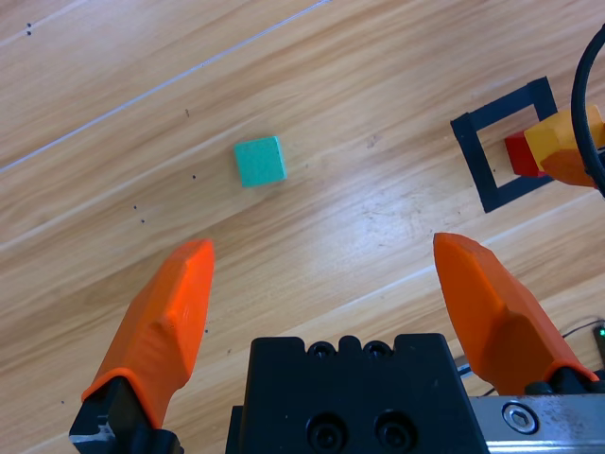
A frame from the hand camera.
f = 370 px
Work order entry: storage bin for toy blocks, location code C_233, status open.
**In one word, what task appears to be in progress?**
Stacking

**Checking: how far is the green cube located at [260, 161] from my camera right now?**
33.3 cm.

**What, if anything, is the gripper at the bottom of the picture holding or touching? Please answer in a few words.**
Nothing; it is open and empty.

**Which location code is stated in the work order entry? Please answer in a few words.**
C_233

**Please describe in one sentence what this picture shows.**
An open gripper with orange fingers is positioned above a wooden surface that holds a green cube and, to the right, red and yellow blocks at a black square outline.

